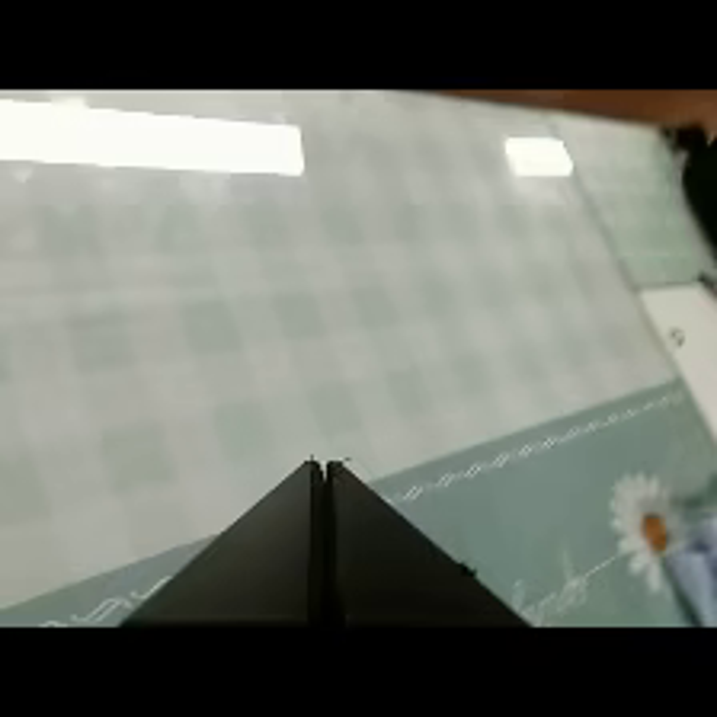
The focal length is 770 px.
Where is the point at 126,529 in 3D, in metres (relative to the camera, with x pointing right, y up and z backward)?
(-0.117, -0.089, -0.432)

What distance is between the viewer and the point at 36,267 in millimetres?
458

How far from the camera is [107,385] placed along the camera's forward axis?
17.98 inches

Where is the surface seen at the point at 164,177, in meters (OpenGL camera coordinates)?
(-0.118, 0.135, -0.537)

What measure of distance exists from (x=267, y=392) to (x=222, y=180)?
0.166 m

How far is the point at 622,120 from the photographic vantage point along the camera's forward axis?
0.943m

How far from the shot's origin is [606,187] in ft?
2.859

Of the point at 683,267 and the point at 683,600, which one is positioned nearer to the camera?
the point at 683,600

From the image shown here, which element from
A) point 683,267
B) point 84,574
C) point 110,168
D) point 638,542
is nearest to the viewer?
point 84,574

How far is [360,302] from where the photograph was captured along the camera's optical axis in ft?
1.959

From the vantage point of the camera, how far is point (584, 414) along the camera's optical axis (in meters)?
0.697

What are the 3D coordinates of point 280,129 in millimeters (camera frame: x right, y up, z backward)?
(-43, 193, -613)

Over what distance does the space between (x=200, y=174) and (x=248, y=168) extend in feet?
0.134

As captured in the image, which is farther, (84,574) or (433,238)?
(433,238)

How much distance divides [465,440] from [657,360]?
0.312 meters

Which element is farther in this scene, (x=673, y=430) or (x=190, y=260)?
(x=673, y=430)

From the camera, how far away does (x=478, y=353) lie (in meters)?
0.650

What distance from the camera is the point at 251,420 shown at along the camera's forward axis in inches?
19.81

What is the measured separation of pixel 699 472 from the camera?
2.496ft

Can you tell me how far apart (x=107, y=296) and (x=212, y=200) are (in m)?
0.120

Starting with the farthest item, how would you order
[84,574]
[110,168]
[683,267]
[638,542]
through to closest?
[683,267] → [638,542] → [110,168] → [84,574]

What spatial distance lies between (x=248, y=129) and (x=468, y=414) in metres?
0.282

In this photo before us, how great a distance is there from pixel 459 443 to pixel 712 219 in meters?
0.570
